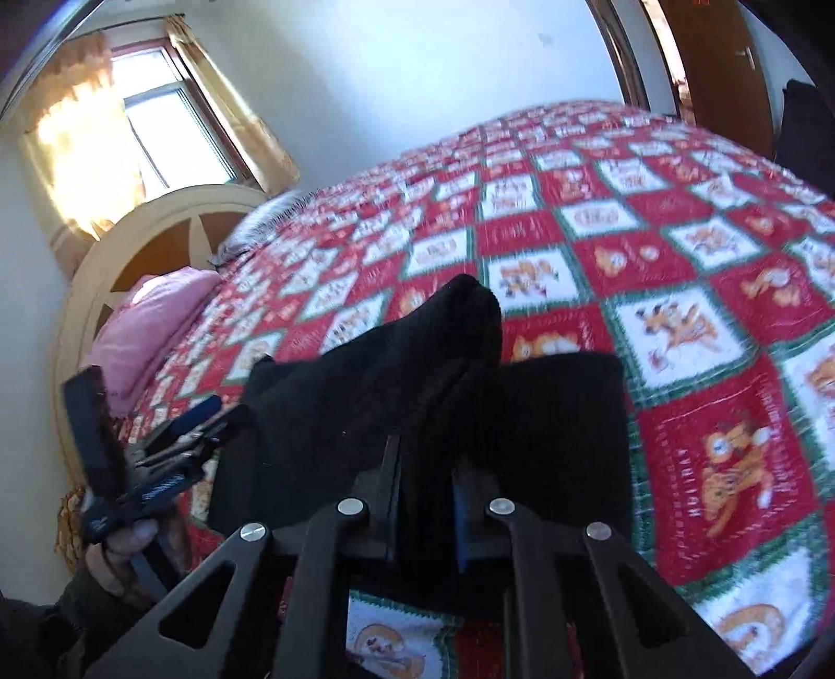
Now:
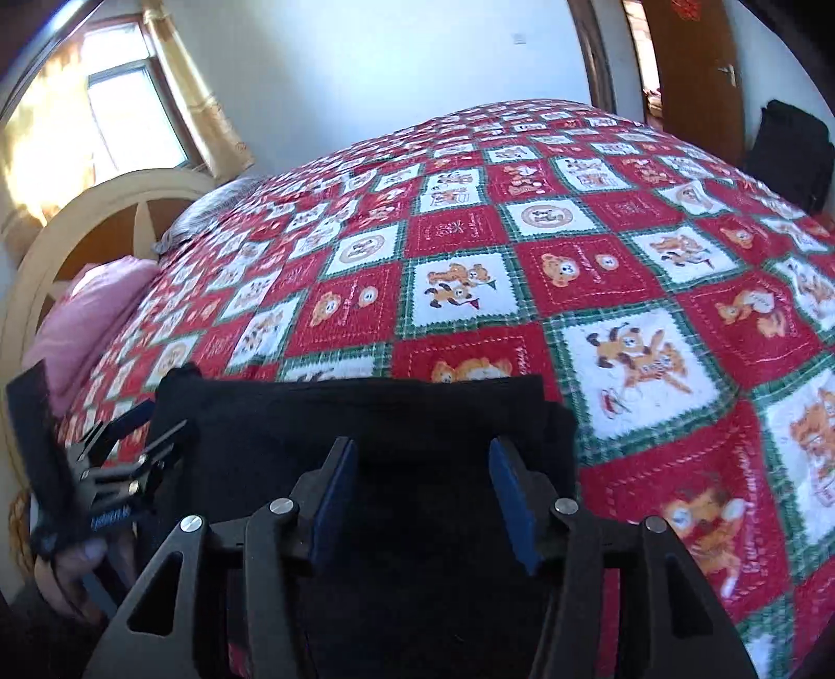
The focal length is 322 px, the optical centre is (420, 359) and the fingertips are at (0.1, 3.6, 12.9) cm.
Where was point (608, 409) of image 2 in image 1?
[655, 366]
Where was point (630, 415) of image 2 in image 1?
[673, 369]
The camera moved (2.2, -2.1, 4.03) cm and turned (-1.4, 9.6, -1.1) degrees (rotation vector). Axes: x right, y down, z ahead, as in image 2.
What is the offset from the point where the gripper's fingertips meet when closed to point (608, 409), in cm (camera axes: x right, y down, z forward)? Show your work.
Match in image 1: (655, 366)
Lens distortion: large, but it has little effect on this depth
Corrected for the turn = (655, 366) rotated by (1.4, -9.6, 1.1) degrees = (581, 361)
Shift in y = 361 - 409 = -48 px
Pixels from centre = 361 - 359 = 2 px
Depth = (focal length * move down - pixels from centre * move ahead) / shift = (322 * (-2.1) - 2 * 4.03) / (-48) = (-676.2 - 8.06) / (-48) = -684.26 / (-48) = 14.3 cm
Right of the camera ≈ 9.7 cm
Down from the camera ≈ 2.6 cm
Offset = (right, down, depth) - fingertips = (9.7, 2.6, 14.3) - (0.1, 3.6, 12.9) = (9.6, -1.0, 1.4) cm
Would closing now pinch that exact spot? no
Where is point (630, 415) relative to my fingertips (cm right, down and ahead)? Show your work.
Match in image 1: (673, 369)
Lens distortion: too large to triangulate
Depth by eye ≈ 12.5 cm
Right of the camera ≈ 9.8 cm
Down from the camera ≈ 2.6 cm
Offset = (right, down, depth) - fingertips = (9.8, 2.6, 12.5) - (0.1, 3.6, 12.9) = (9.7, -1.0, -0.4) cm
Would closing now pinch that exact spot? no
